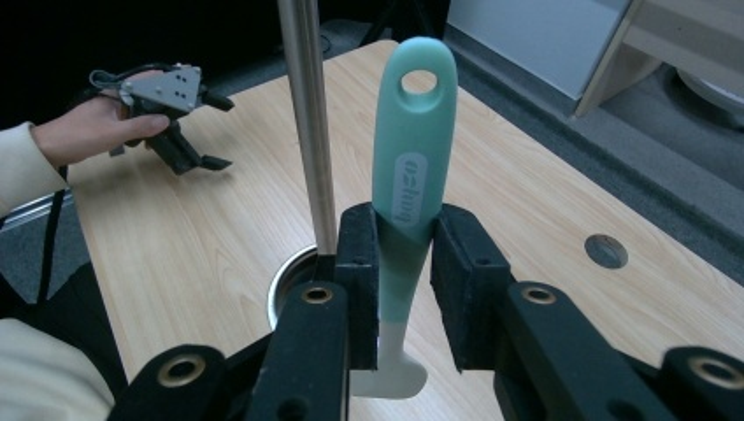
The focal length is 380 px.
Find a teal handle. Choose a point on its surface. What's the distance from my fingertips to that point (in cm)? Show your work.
Where the fingertips would meet: at (401, 232), depth ≈ 11.2 cm
Teal handle: at (414, 128), depth ≈ 8.4 cm
Forward = object depth - fingertip depth = 8.4 - 11.2 = -2.8 cm
Right of the fingertips ≈ 0.1 cm
Down from the fingertips ≈ -2.4 cm
Straight-line distance = sqrt(forward^2 + right^2 + down^2) = sqrt((-2.8)^2 + 0.1^2 + (-2.4)^2) = 3.7 cm
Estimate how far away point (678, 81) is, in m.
1.71
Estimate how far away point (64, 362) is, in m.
0.43
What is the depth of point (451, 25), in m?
1.85
